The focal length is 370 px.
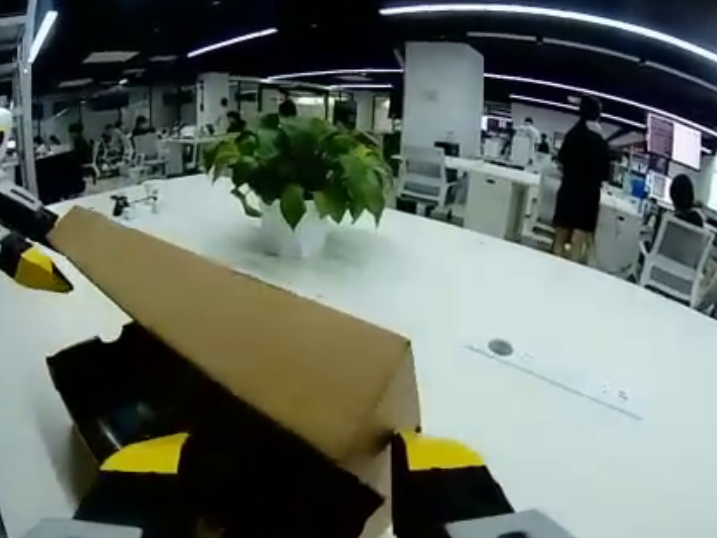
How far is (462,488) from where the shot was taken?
0.07 m

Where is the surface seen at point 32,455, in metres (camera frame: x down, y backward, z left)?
(0.187, -0.215, 0.308)

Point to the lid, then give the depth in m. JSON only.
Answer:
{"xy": [237, 328], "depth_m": 0.122}

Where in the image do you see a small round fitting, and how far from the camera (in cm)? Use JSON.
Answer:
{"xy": [502, 347], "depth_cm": 50.9}

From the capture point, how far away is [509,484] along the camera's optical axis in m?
0.29

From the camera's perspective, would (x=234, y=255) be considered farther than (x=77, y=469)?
Yes

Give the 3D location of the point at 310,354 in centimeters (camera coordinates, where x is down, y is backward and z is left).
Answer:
(2.6, -11.0, 1.4)

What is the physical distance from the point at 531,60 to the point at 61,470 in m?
6.73

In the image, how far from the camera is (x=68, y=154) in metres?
1.97

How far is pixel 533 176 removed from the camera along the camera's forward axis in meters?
3.09

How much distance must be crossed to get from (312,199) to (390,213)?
1.778ft

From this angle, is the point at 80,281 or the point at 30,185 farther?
the point at 30,185

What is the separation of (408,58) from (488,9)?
7.246 ft

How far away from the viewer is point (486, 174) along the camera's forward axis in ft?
9.74

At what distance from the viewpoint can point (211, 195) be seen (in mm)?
1298

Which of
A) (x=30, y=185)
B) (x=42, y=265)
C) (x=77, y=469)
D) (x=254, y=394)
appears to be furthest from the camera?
(x=30, y=185)

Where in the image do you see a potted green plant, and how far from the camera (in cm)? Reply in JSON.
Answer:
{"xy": [305, 171], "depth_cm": 65.0}

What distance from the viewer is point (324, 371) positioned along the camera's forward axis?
4.11 inches

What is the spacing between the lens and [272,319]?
12.2cm

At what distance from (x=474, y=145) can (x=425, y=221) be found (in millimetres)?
4781
